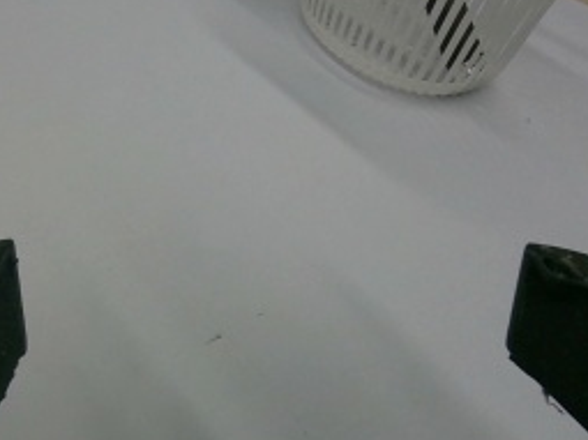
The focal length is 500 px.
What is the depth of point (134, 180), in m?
0.212
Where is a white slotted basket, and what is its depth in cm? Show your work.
Location: (423, 14)
Edges: (305, 23), (536, 23)
Size in pixels = 536 - 305 = 231 px
True size ~ 11.5 cm
Depth = focal length * true size / size in pixels = 500 * 11.5 / 231 = 24.9 cm
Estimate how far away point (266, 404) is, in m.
0.161
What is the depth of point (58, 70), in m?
0.249
